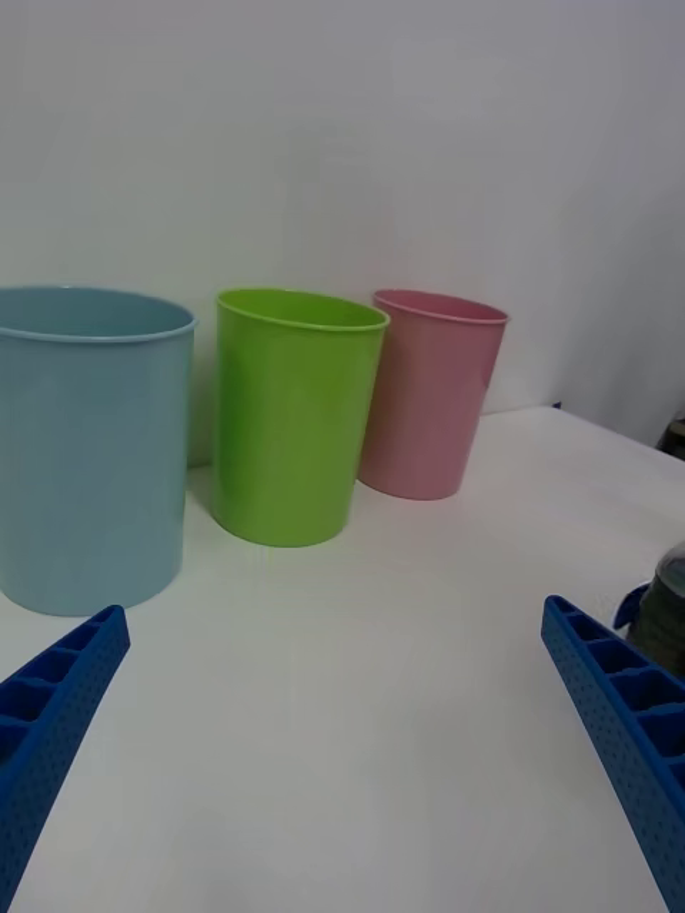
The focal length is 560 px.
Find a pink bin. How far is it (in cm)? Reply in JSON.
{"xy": [430, 401], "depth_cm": 59.0}
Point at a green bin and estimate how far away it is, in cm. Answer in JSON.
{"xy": [293, 421], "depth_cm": 46.9}
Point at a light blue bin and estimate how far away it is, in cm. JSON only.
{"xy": [86, 457], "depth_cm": 36.3}
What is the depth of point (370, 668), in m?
0.407
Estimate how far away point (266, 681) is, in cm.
38.5
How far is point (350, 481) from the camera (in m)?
0.539
